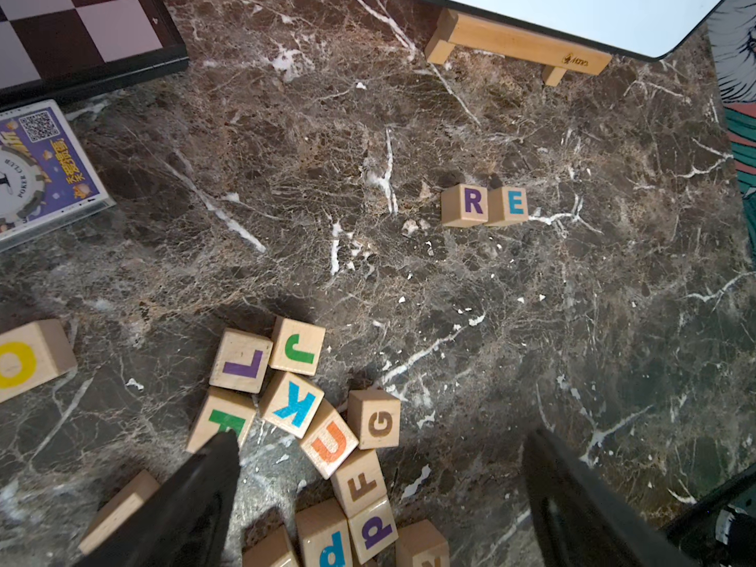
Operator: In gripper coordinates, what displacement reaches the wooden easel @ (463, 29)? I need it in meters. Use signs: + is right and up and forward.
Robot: 0.070, 0.110, 0.265
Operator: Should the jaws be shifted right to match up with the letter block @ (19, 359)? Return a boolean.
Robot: false
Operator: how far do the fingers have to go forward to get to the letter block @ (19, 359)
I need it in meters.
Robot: 0.067
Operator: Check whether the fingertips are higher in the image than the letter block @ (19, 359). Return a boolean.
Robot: false
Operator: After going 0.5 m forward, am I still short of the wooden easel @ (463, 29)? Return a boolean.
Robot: false
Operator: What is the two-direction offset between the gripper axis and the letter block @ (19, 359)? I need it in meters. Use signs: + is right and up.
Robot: -0.177, -0.035
